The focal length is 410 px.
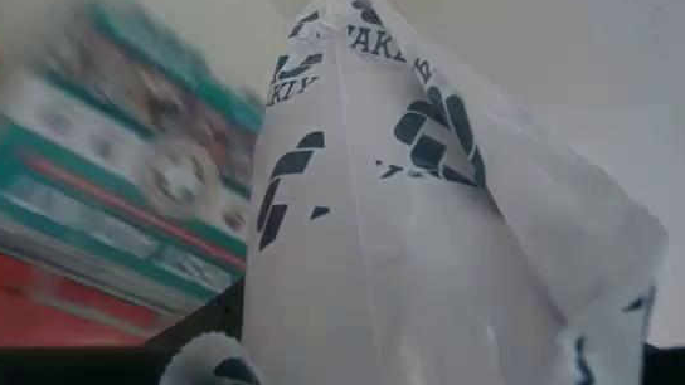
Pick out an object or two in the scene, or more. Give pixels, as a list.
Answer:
- white patterned soft pack [427,253]

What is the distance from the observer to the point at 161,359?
1.40 inches

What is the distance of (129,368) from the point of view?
1.35 inches

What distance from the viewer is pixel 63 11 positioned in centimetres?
21.0

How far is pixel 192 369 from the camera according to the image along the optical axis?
42mm

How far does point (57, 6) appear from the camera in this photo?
20.9cm

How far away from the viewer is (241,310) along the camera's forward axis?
0.229 feet

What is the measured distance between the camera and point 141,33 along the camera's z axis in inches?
9.04
